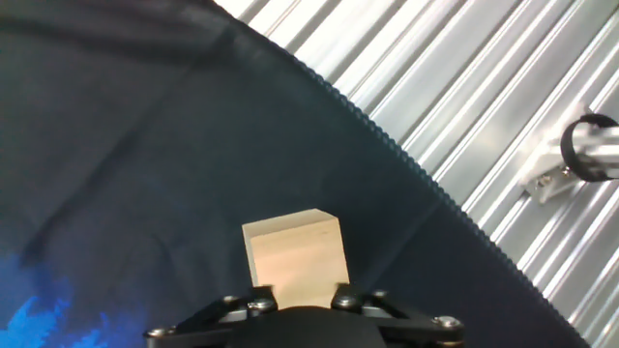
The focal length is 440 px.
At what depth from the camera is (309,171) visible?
34.4 centimetres

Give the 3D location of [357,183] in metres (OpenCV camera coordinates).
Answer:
(0.037, 0.011, 0.355)

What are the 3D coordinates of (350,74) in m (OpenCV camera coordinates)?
(0.031, -0.077, 0.352)

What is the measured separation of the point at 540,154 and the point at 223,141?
0.284 meters

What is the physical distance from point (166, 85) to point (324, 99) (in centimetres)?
11.8

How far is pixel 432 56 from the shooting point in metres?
0.371

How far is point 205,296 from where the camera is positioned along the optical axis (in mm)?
329

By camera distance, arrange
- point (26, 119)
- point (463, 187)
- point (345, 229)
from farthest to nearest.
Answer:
point (463, 187) → point (345, 229) → point (26, 119)

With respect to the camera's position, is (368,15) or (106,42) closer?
(106,42)

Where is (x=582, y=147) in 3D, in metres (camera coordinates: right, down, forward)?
(0.225, -0.019, 0.365)

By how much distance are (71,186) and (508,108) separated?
0.359 metres

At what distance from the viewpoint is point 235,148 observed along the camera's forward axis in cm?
32.9

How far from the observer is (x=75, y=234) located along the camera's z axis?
12.00 inches

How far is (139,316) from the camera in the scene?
31.8 cm

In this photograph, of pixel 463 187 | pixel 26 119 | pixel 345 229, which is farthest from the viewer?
pixel 463 187

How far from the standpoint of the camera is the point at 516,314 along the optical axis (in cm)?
39.7

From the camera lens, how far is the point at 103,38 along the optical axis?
30.3cm

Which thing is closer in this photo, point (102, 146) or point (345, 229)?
point (102, 146)

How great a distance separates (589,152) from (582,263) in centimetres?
12.0

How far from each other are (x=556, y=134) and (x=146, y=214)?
0.362 metres

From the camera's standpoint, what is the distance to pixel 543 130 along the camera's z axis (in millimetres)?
402

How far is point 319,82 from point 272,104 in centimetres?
4.2

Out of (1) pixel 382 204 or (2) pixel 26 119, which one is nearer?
(2) pixel 26 119
